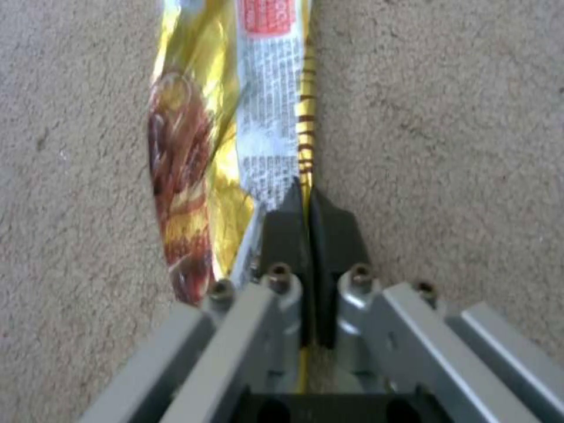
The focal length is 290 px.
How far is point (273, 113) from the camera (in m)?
0.136
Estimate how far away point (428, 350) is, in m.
0.064
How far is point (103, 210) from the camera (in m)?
0.140
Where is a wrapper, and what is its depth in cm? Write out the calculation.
Position in the image: (230, 122)
Edges: (148, 152), (312, 152)
Size in pixels = 312 - 148 = 164 px
Real size ≈ 7.8 cm
Distance = focal length · real size / size in pixels = 290 · 7.8 / 164 = 13.8 cm
